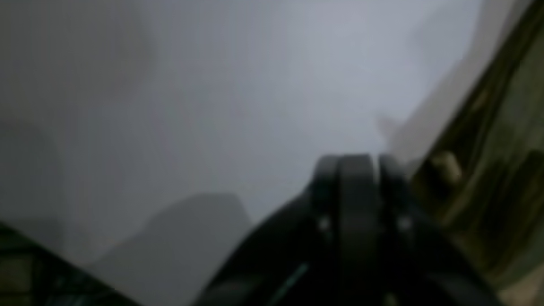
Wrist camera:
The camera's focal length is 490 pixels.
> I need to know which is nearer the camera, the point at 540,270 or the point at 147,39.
The point at 540,270
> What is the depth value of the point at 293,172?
18.5 centimetres
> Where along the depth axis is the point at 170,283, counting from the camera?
18.5 centimetres
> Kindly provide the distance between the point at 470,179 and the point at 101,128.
13.6 centimetres
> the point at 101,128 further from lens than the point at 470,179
Yes
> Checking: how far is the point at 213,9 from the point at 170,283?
10.4 centimetres
